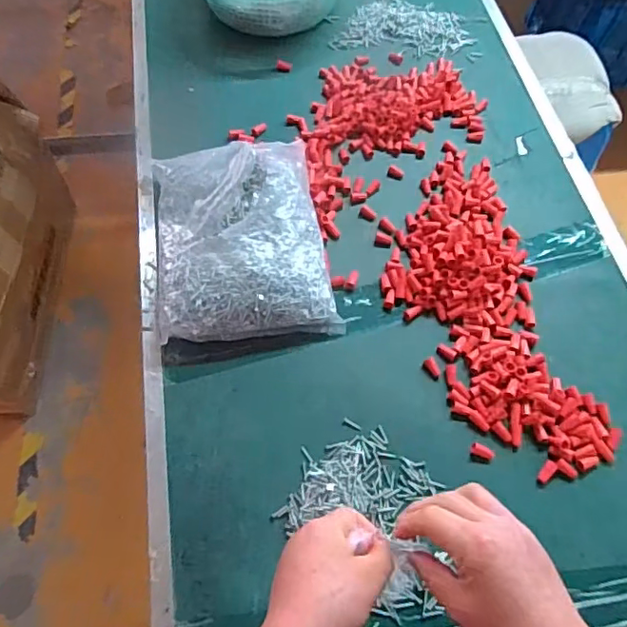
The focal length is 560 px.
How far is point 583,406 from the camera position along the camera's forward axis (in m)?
0.612

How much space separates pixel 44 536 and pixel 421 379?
3.395ft

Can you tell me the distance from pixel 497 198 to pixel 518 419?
0.292 meters

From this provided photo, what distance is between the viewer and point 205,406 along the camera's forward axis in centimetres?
60.6

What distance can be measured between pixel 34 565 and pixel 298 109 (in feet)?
3.640

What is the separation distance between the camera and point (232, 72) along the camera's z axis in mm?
833

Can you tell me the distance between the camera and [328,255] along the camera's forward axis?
2.284ft

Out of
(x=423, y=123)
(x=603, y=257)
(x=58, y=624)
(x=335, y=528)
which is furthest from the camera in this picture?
(x=58, y=624)

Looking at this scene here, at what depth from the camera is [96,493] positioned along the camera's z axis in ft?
4.226

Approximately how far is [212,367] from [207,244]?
0.142 meters

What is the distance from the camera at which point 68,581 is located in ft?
3.988

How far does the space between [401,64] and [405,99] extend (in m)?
0.100

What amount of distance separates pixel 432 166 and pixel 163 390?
46.1cm

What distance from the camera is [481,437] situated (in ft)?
1.979

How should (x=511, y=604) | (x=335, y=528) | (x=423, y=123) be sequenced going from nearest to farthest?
(x=511, y=604) → (x=335, y=528) → (x=423, y=123)

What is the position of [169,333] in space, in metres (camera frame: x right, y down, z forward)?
(-0.159, 0.022, 0.612)

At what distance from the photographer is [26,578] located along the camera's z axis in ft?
3.961

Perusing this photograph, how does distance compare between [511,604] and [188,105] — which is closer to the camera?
[511,604]

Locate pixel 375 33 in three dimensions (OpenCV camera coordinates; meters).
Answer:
(0.099, -0.448, 0.868)

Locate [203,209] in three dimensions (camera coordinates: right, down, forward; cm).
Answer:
(-13.0, -12.3, 64.6)

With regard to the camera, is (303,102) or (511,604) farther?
(303,102)

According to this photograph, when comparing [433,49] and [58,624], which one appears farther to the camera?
[58,624]

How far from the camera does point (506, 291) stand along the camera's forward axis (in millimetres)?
674
